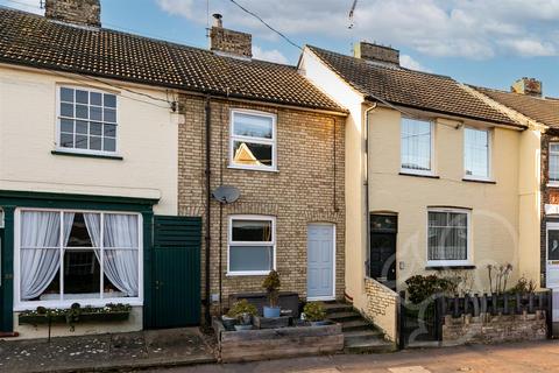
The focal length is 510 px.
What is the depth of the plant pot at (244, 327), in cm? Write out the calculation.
Opposite edges: (234, 327), (252, 326)
Real span ≈ 38.7 cm
Span in the image = sqrt((252 - 234)^2 + (327 - 326)^2) = 18 px
Distance = focal length * real span / span in the image = 510 * 38.7 / 18 = 1096.5 cm
